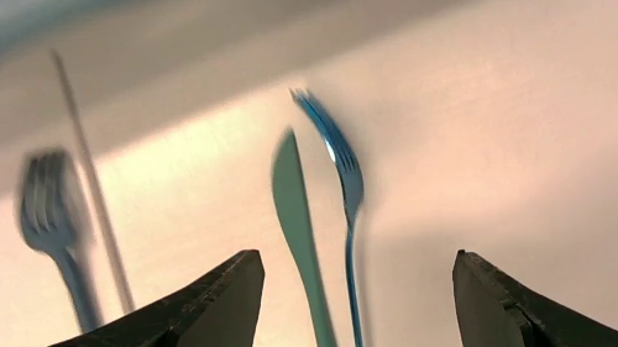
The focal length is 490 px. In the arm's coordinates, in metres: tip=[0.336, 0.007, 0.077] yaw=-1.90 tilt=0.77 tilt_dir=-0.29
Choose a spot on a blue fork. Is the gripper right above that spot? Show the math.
Blue fork: at (341, 153)
Spot straight below the gripper: (365, 226)
Gap right in the picture ≈ -0.010 m
Gap up in the picture ≈ 0.033 m
Picture right, in the arm's axes = (cos(yaw), sin(yaw)) = (cos(-1.90), sin(-1.90)) = (-0.323, -0.946)
Picture up, in the arm's axes = (-sin(yaw), cos(yaw)) = (0.946, -0.323)
Move = gap right × picture right + gap up × picture up = -0.010 × (-0.323, -0.946) + 0.033 × (0.946, -0.323) = (0.034, -0.001) m
New position = tip + move = (0.336, 0.007) + (0.034, -0.001) = (0.370, 0.006) m
Distance to move = √(0.034² + (-0.001)²) = 0.034 m
Lined up (within 0.02 m)? 0.034 ≥ 0.02, so no
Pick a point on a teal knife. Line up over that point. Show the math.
Teal knife: at (289, 193)
Spot straight below the gripper: (365, 226)
Gap right in the picture ≈ -0.035 m
Gap up in the picture ≈ 0.016 m
Picture right, in the arm's axes = (cos(yaw), sin(yaw)) = (cos(-1.90), sin(-1.90)) = (-0.323, -0.946)
Picture up, in the arm's axes = (-sin(yaw), cos(yaw)) = (0.946, -0.323)
Move = gap right × picture right + gap up × picture up = -0.035 × (-0.323, -0.946) + 0.016 × (0.946, -0.323) = (0.026, 0.028) m
New position = tip + move = (0.336, 0.007) + (0.026, 0.028) = (0.362, 0.035) m
Distance to move = √(0.026² + 0.028²) = 0.038 m
Lined up before moving (within 0.02 m)? 0.038 ≥ 0.02, so no
